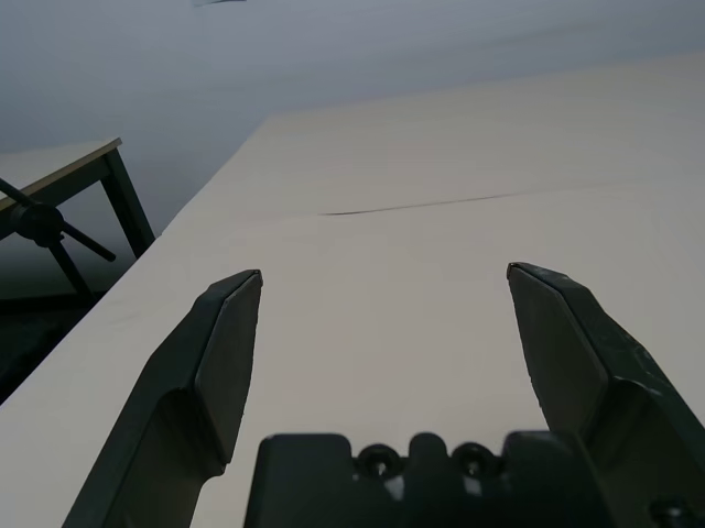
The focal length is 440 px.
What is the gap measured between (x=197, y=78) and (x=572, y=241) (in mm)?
1012

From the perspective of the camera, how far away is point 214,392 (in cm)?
8.7

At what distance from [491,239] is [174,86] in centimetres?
101.6

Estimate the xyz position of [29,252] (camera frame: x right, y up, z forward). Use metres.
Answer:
(-1.165, 0.046, 1.553)

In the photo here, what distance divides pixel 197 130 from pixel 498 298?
1061 mm

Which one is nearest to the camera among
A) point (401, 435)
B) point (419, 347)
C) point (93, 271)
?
point (401, 435)

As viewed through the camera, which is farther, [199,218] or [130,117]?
[130,117]

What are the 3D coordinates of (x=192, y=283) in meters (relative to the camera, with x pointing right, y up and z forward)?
(-0.135, -0.015, 0.365)

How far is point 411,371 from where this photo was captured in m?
0.241

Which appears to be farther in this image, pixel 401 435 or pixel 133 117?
pixel 133 117

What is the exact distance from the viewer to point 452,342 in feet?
0.841

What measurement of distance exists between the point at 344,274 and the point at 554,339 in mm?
252

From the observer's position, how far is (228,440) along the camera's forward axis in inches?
3.63

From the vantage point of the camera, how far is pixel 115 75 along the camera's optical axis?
1.105 m

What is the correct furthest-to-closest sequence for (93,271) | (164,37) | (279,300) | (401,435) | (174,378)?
(93,271) → (164,37) → (279,300) → (401,435) → (174,378)

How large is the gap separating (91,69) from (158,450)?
1.329 metres

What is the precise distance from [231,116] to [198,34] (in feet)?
0.626

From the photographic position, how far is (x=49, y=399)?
10.32 inches

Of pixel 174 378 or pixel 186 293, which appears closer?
pixel 174 378

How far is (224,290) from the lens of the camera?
4.17 inches

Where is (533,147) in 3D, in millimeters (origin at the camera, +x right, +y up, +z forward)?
(221, 144, 530)

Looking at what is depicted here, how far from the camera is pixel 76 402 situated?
0.256 m

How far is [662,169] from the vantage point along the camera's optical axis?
1.386ft
